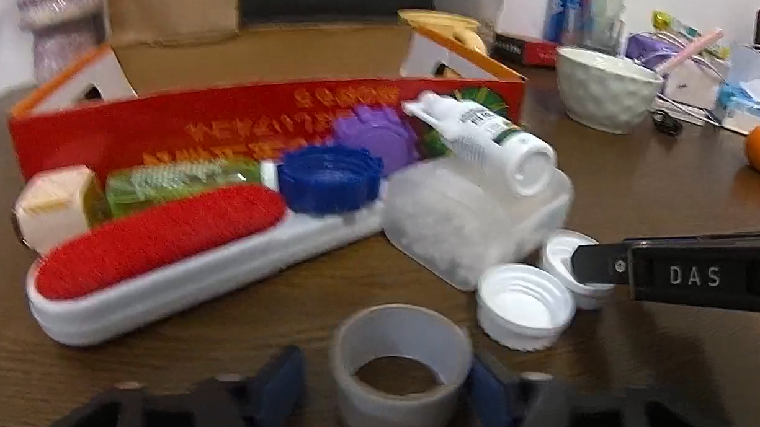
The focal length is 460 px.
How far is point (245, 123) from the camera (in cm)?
24.8
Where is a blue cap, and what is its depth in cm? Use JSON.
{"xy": [320, 181], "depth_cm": 21.4}
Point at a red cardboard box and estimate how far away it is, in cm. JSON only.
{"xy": [131, 105], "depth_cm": 22.3}
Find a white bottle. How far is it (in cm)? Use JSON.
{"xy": [475, 133], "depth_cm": 20.8}
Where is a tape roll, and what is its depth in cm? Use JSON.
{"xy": [396, 329], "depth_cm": 16.4}
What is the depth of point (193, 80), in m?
0.43
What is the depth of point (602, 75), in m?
0.39
